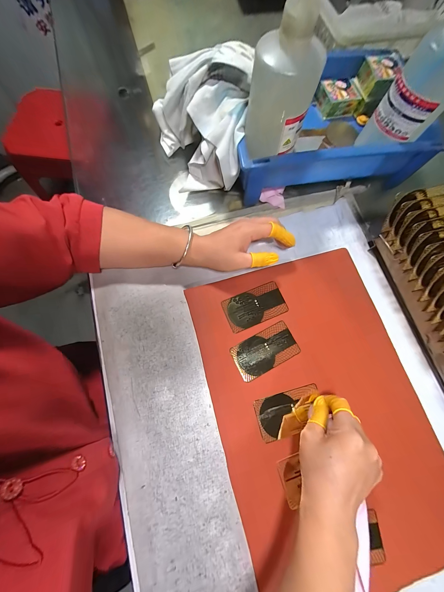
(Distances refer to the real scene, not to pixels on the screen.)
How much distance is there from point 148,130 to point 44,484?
0.53 m

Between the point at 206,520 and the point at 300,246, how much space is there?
37.2 centimetres

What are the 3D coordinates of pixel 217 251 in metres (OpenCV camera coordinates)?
(-0.006, -0.056, 0.277)

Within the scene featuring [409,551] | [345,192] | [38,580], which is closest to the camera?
[38,580]

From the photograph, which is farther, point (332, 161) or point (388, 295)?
point (388, 295)

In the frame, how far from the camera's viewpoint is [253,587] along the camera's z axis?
232 millimetres

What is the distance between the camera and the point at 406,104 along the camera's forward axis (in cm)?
27.0

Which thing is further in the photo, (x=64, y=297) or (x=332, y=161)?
(x=64, y=297)

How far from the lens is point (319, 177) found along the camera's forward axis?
1.090 feet

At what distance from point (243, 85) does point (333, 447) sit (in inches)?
17.12

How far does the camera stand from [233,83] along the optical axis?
28.8 centimetres

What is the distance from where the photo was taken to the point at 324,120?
0.38 meters

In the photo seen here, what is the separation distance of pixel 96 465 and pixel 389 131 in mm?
522

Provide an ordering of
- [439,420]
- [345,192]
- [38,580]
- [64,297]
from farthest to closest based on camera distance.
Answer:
1. [64,297]
2. [345,192]
3. [439,420]
4. [38,580]

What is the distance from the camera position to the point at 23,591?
0.13 m

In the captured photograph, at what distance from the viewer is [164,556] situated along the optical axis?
237 millimetres

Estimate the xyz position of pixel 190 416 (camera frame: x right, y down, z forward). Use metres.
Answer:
(-0.039, 0.151, 0.274)

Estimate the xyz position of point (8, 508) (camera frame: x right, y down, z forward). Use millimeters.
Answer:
(-142, 142, 146)

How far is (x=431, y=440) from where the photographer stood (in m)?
0.29

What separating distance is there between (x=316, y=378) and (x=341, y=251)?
20.0 centimetres

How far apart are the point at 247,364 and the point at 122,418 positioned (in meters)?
0.17

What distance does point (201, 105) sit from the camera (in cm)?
29.6

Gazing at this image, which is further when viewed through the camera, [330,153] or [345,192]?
[345,192]
